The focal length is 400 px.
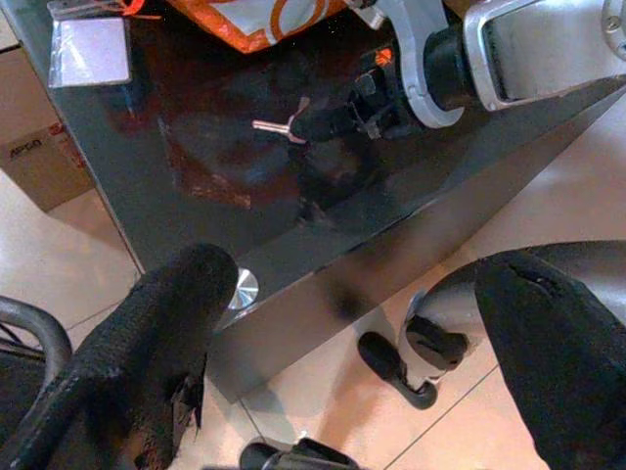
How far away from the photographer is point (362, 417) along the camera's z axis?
0.752m

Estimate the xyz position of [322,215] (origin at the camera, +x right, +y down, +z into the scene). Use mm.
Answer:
(6, -17, 304)

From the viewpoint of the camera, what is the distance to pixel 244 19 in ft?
1.093

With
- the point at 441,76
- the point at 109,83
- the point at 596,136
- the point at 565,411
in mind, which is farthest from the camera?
the point at 596,136

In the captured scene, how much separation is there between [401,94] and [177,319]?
8.24 inches

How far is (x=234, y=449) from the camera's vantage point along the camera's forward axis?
0.708 meters

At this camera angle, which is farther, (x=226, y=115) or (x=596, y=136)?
(x=596, y=136)

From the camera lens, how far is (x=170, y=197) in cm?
29.4

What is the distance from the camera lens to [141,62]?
13.60 inches

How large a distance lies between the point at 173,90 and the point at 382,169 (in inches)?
7.48

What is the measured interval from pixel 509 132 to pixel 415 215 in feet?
0.436

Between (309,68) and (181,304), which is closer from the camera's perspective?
(181,304)

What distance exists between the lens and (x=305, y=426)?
736 mm

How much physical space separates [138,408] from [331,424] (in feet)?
2.471

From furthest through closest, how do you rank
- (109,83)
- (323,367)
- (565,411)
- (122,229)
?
1. (323,367)
2. (109,83)
3. (122,229)
4. (565,411)

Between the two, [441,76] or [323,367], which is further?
[323,367]

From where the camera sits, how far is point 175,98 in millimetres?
333

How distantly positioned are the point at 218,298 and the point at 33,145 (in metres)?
0.877

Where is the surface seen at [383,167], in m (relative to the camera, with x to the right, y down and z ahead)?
(0.058, -0.059, 0.329)

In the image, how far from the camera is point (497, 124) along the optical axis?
1.198 feet

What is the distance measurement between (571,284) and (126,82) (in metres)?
0.360

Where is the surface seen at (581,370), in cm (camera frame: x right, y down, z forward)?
(4.5, 2.2, 6.6)

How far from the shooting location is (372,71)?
24.4 cm
